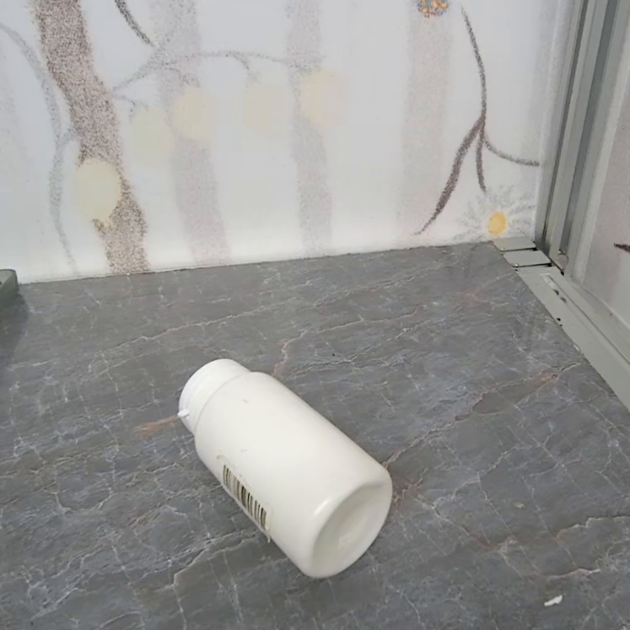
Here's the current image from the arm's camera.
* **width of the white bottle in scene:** 5 centimetres
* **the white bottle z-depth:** 22 centimetres
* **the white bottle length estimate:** 11 centimetres
